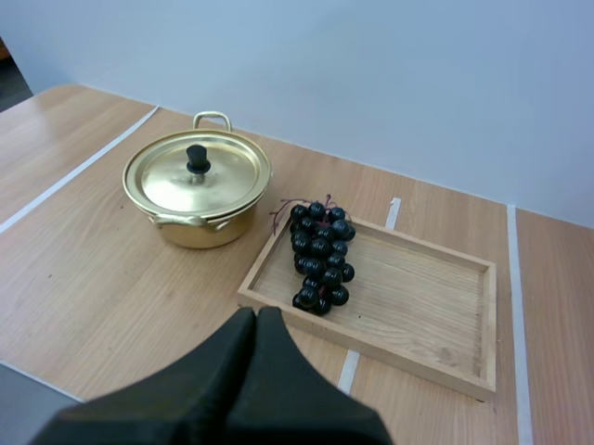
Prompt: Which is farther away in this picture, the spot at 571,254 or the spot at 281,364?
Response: The spot at 571,254

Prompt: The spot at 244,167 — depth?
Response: About 44.4 centimetres

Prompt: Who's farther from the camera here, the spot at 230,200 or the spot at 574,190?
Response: The spot at 574,190

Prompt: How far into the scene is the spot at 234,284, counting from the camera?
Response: About 40.9 centimetres

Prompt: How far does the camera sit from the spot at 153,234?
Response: About 45.0 centimetres

